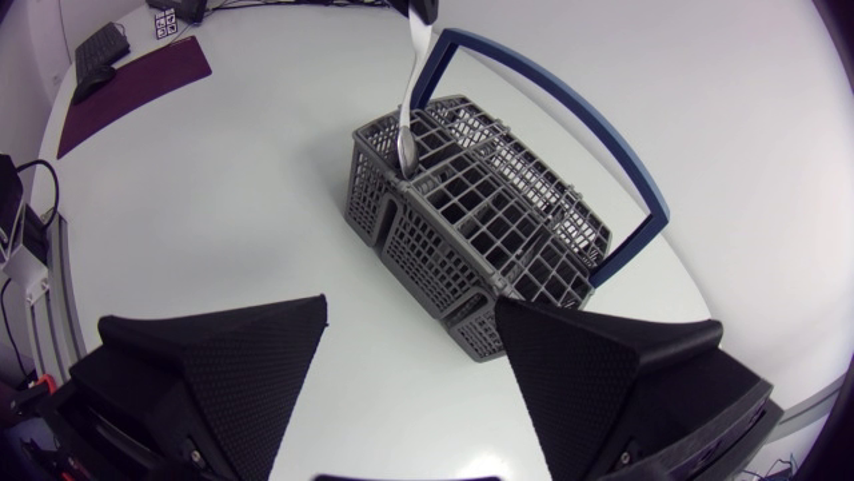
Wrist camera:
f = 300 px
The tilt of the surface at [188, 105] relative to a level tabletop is 0°.
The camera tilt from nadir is 35°.
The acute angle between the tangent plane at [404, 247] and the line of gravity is 1°.
